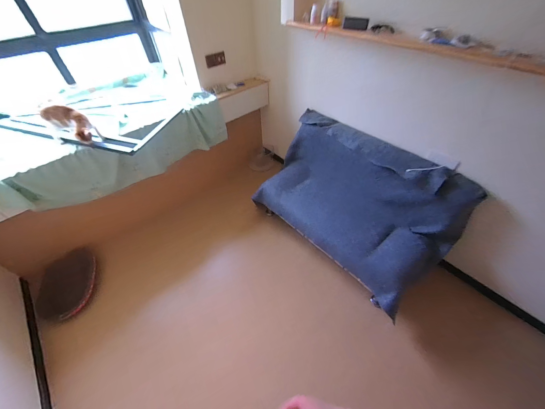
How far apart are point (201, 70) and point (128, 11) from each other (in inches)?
33.01

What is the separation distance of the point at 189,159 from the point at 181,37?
84.6 centimetres

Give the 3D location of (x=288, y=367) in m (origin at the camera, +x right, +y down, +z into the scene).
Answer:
(0.130, 1.331, 1.884)

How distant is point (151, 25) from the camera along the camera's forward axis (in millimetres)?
1848

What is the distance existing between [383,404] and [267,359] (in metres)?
0.885

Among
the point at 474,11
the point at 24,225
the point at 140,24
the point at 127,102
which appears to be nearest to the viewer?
the point at 474,11

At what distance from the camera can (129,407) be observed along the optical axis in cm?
148.9

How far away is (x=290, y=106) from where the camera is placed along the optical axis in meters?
2.172

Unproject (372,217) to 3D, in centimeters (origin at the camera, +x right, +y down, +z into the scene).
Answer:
(69.1, 9.1, 158.6)

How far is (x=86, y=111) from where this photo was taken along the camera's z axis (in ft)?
5.047

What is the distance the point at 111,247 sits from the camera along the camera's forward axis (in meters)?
1.725

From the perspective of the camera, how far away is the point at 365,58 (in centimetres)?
149.8

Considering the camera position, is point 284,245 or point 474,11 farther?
point 284,245

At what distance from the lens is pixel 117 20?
1838 millimetres

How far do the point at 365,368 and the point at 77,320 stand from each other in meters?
2.022

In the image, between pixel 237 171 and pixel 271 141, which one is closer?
pixel 237 171

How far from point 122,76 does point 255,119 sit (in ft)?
4.015

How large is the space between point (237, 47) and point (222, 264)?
5.865ft

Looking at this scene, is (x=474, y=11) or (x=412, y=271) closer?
(x=474, y=11)

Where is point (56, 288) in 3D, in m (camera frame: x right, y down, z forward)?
(-1.412, 0.549, 1.501)

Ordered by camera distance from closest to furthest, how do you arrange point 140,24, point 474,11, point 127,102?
point 474,11
point 127,102
point 140,24

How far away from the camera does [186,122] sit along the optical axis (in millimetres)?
1687

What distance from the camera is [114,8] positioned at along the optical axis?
179.5 cm
